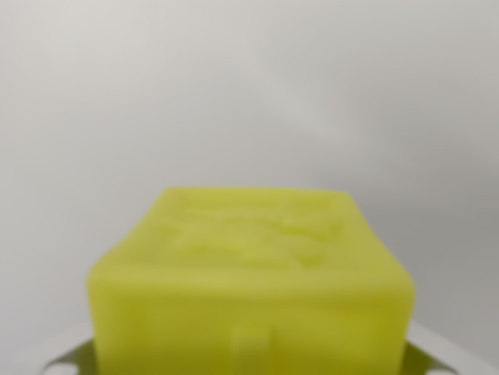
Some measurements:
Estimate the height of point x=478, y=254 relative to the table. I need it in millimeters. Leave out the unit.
0
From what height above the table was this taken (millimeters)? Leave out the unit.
230
